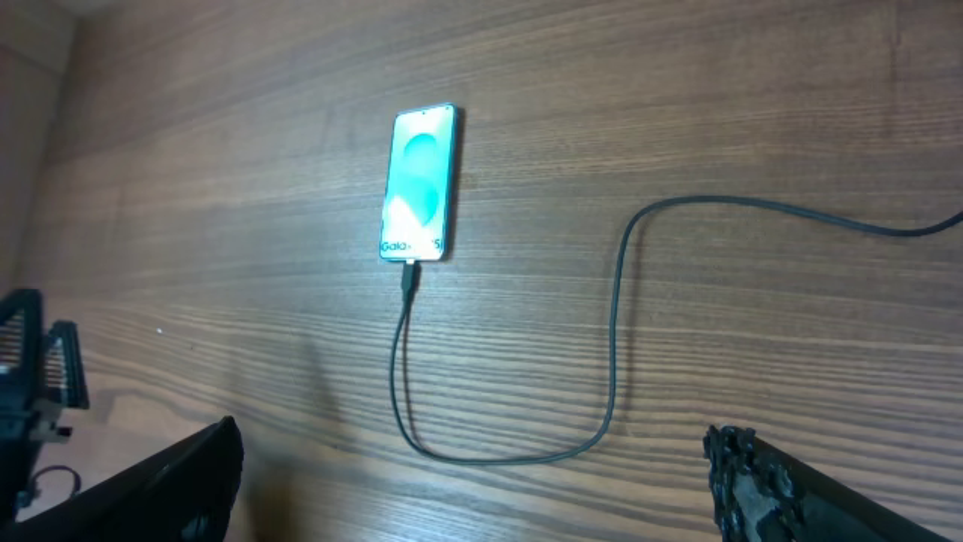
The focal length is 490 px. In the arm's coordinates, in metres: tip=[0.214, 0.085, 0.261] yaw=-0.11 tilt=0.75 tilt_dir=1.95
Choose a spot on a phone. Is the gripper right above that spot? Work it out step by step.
Phone: pixel (426, 127)
Going straight down, the gripper lands at: (637, 399)
Gap right in the picture: about -0.172 m
Gap up in the picture: about 0.242 m
Picture right, in the arm's axes = (cos(yaw), sin(yaw)) = (cos(-0.11), sin(-0.11)) = (0.994, -0.110)
Picture up, in the arm's axes = (-sin(yaw), cos(yaw)) = (0.110, 0.994)
Move = gap right * picture right + gap up * picture up = -0.172 * (0.994, -0.110) + 0.242 * (0.110, 0.994) = (-0.144, 0.259) m
Goal = tip + move = (0.214, 0.085) + (-0.144, 0.259) = (0.070, 0.344) m
Distance to move = sqrt((-0.144)^2 + 0.259^2) = 0.296 m
Lined up (within 0.02 m)? 0.296 >= 0.02, so no
